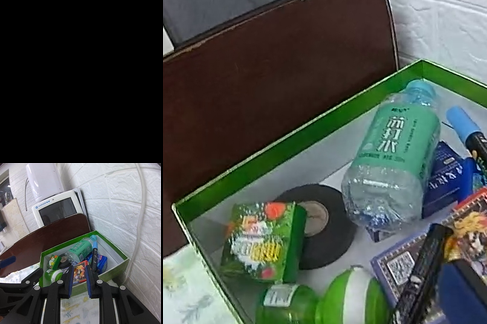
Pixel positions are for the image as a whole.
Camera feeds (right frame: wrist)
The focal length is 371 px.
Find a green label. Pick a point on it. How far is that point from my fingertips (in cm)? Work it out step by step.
Where the fingertips would meet: at (288, 254), depth: about 13.1 cm
Green label: at (389, 155), depth: about 25.3 cm
Forward = object depth - fingertip depth = 25.3 - 13.1 = 12.2 cm
Right of the fingertips: about 7.0 cm
Down from the fingertips: about -3.6 cm
Straight-line distance = sqrt(forward^2 + right^2 + down^2) = sqrt(12.2^2 + 7.0^2 + (-3.6)^2) = 14.5 cm
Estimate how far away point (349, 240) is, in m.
0.28
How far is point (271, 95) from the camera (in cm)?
28.9
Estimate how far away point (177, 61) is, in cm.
23.5
